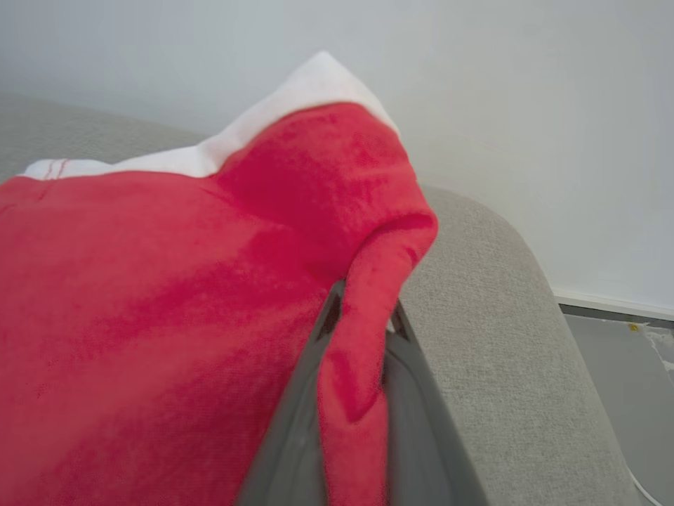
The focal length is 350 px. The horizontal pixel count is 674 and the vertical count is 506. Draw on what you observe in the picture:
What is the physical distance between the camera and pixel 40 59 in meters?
0.326

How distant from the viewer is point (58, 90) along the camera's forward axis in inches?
13.74

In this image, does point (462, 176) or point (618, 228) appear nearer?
point (462, 176)

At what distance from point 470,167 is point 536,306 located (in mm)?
236

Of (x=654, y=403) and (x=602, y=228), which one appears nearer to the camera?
(x=602, y=228)

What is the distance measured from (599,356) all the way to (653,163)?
0.481 m

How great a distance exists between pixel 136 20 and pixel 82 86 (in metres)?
0.094

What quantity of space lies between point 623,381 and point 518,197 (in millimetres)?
552

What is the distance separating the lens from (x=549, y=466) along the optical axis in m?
0.190

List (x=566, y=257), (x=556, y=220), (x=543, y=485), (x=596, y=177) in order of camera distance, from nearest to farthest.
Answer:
(x=543, y=485), (x=596, y=177), (x=556, y=220), (x=566, y=257)

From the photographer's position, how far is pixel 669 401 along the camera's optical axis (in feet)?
2.180

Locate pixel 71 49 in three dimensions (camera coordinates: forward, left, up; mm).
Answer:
(321, 239, 183)

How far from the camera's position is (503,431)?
7.58 inches

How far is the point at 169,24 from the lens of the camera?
1.007 feet

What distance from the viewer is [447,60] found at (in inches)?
13.09

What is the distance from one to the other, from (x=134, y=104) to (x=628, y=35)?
1.668 ft

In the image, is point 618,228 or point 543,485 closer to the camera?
point 543,485

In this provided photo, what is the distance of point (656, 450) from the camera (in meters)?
0.578

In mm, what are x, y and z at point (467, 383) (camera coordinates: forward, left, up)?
(202, -80, -79)

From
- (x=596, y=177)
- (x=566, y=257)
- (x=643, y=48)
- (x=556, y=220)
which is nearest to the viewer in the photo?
(x=643, y=48)

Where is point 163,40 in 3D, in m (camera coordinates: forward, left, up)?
(0.317, 0.155, 0.190)

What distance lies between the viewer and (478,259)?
0.286m

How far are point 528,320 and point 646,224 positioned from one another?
0.505m
